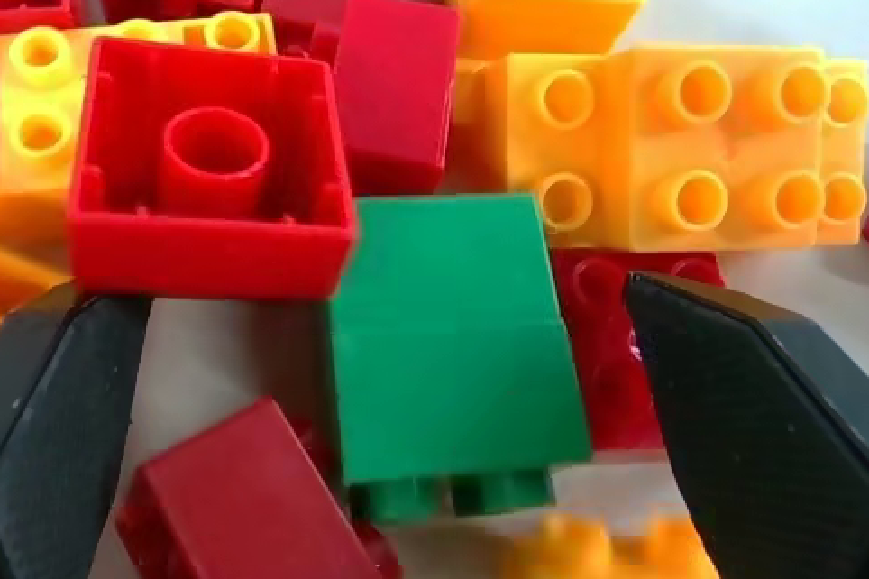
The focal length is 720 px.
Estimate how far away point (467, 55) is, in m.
0.14
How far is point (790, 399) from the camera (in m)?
0.07
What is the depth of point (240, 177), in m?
0.08
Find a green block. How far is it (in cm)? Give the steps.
Position in the image: (455, 381)
Edge pixels: (441, 197), (469, 513)
Size in pixels = sqrt((469 - 441)^2 + (513 - 197)^2) = 317 px
True size ≈ 4.5 cm
Depth = focal length * true size / size in pixels = 720 * 4.5 / 317 = 10.2 cm
